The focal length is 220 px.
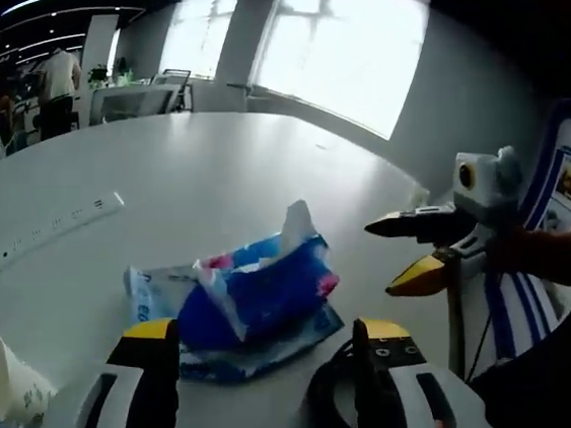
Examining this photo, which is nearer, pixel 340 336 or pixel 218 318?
pixel 218 318

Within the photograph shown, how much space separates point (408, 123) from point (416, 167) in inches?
15.58

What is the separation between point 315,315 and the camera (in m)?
0.22

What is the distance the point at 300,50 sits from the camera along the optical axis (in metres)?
1.76

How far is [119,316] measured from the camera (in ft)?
0.51

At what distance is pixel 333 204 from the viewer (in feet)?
1.47

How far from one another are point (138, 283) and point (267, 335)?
148 millimetres

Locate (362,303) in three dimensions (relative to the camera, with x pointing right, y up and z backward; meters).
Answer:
(0.105, -0.120, -0.259)

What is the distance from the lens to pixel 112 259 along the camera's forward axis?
0.672 feet

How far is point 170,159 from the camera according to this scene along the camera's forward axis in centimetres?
43.4

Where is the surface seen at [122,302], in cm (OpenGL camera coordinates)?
(-17.8, -9.6, -17.0)

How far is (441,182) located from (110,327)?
6.867ft

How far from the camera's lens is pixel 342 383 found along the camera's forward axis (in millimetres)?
165

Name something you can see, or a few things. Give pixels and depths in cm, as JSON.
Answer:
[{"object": "bench", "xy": [215, 165], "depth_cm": 45.4}]

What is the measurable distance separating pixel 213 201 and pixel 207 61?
3.23m

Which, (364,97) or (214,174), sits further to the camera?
(364,97)

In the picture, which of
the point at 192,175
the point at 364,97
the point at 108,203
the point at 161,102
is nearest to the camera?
the point at 108,203

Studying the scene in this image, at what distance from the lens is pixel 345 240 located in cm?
35.8
